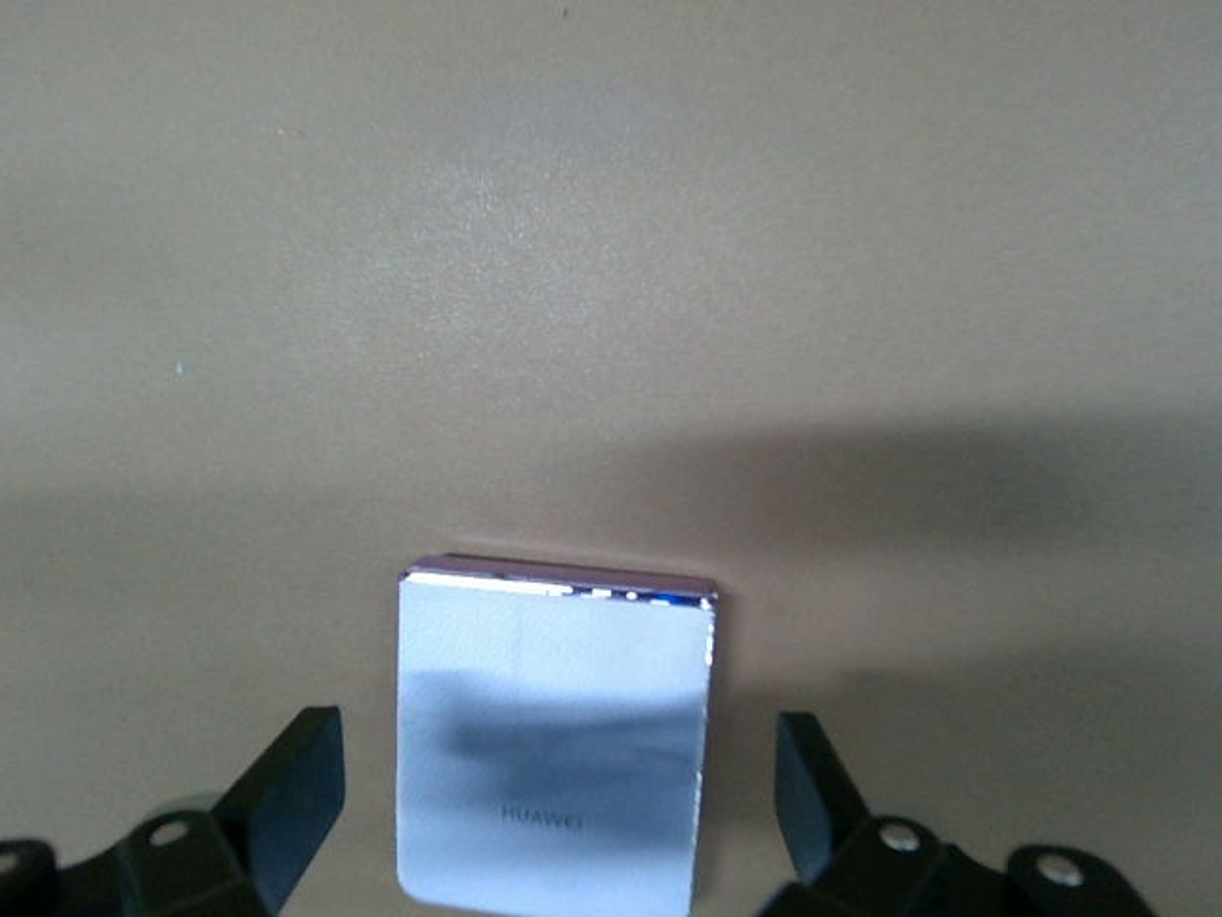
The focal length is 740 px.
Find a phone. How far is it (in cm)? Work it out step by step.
Pixel: (554, 682)
Edges: (398, 727), (702, 755)
Size in the image = √((702 - 398)² + (755 - 727)²) = 305 px
Actual size ≈ 7.2 cm
Depth = focal length · actual size / size in the image = 740 · 7.2 / 305 = 17.5 cm
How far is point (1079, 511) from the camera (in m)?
0.16
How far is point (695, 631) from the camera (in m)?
0.16
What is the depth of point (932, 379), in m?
0.16
